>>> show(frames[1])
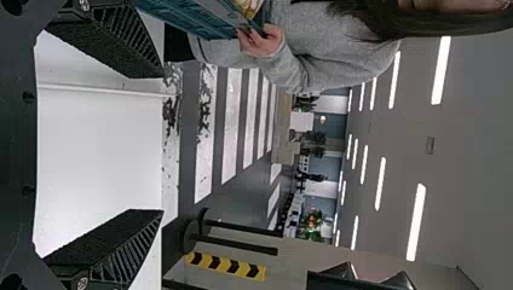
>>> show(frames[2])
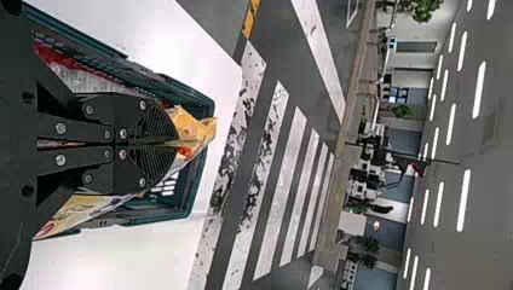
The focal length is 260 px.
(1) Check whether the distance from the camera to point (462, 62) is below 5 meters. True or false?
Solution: false
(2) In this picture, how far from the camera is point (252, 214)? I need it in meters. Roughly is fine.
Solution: 2.8
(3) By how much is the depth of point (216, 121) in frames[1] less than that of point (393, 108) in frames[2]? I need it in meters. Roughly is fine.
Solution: 10.8
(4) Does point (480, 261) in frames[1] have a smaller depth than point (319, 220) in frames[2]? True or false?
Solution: true
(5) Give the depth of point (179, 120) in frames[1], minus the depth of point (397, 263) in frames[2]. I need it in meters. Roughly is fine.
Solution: -10.6
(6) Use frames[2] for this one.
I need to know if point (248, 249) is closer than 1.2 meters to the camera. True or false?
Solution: false
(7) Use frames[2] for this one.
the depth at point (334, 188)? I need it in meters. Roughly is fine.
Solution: 6.7
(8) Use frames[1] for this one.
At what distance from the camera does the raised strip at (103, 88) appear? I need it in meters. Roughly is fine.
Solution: 0.5
